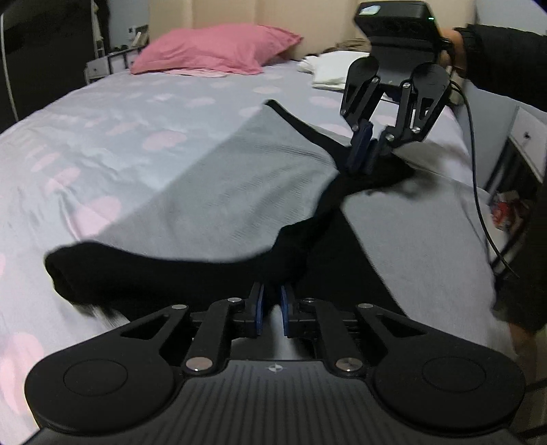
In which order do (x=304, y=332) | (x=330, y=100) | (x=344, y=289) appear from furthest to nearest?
(x=330, y=100) > (x=344, y=289) > (x=304, y=332)

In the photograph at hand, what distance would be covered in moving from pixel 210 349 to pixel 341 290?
12.0 centimetres

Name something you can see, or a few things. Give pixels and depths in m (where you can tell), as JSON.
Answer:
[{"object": "grey garment", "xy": [222, 192], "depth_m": 0.230}, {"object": "pink pillow", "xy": [215, 48], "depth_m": 0.725}, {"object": "cable", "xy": [474, 171]}, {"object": "lilac sheet", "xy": [103, 137], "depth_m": 0.369}, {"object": "black fabric", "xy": [171, 274], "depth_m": 0.154}]

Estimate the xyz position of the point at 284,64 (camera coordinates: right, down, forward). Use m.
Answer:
(0.037, -0.652, 0.867)

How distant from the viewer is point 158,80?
28.65 inches

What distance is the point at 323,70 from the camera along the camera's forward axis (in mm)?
606

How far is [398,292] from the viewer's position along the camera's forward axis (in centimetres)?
16.7

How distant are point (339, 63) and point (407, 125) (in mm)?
573

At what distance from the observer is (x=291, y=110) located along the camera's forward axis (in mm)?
443

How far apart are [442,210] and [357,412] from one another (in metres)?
0.272

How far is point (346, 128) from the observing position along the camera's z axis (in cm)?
39.0

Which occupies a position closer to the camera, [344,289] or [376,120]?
[344,289]

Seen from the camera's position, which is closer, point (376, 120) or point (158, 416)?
point (158, 416)

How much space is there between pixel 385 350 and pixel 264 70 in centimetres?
91.3

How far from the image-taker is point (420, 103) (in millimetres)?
181

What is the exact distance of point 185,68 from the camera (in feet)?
2.652

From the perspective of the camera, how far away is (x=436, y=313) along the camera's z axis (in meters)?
0.154

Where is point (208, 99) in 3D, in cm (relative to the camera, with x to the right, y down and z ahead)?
(-14.5, -27.9, 49.1)
